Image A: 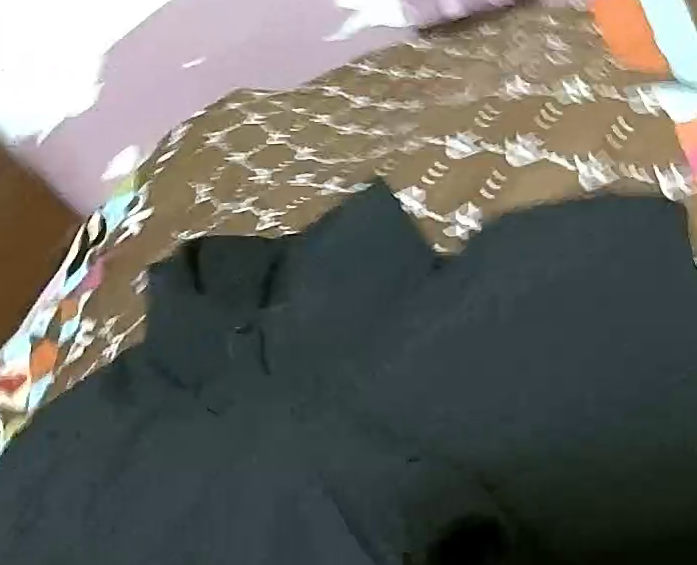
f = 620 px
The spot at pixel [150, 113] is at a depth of 1.300m.
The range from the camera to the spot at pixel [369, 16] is 1.093m.
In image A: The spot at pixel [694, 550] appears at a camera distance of 0.162m.
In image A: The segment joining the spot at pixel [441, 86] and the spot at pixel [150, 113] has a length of 0.754m.
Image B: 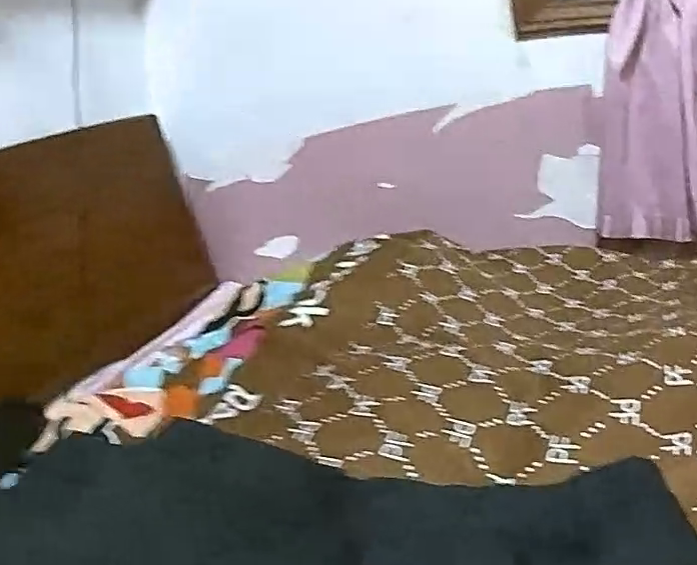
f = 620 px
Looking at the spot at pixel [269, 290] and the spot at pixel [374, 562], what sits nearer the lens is the spot at pixel [374, 562].
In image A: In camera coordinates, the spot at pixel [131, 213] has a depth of 0.965m.
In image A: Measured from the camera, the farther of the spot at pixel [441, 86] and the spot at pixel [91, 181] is the spot at pixel [91, 181].
